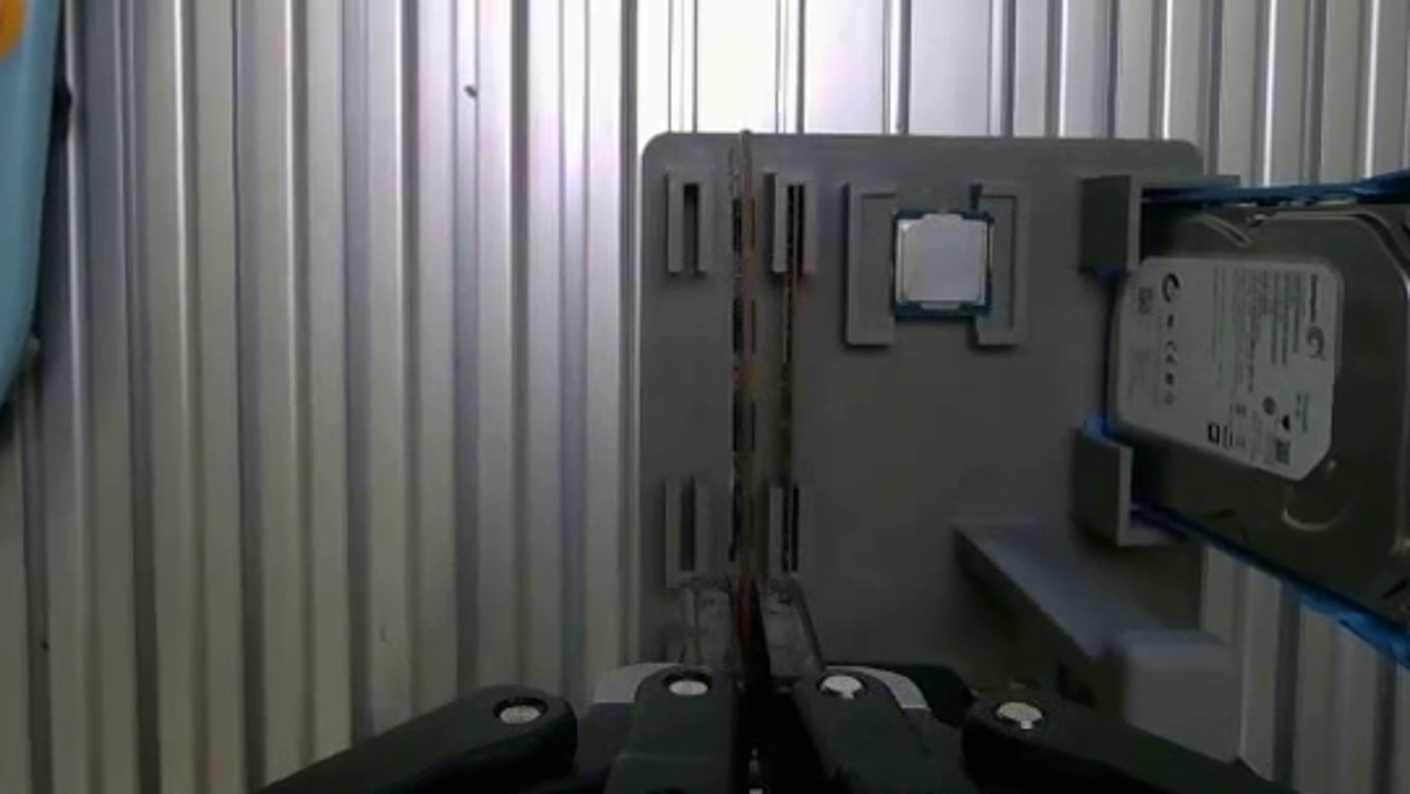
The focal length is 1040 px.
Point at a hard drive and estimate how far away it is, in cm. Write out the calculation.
Pixel: (1267, 387)
Opposite edges: (1295, 581), (1309, 203)
Apparent span = √((1309 - 1295)² + (581 - 203)²) = 378 px
Real span ≈ 10.2 cm
Depth = focal length × real span / apparent span = 1040 × 10.2 / 378 = 28.1 cm
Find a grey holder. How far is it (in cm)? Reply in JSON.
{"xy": [928, 440], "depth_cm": 37.9}
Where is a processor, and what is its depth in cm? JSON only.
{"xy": [941, 267], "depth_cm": 36.3}
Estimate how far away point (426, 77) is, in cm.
37.2
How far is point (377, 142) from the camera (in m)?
0.372
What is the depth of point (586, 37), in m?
0.373
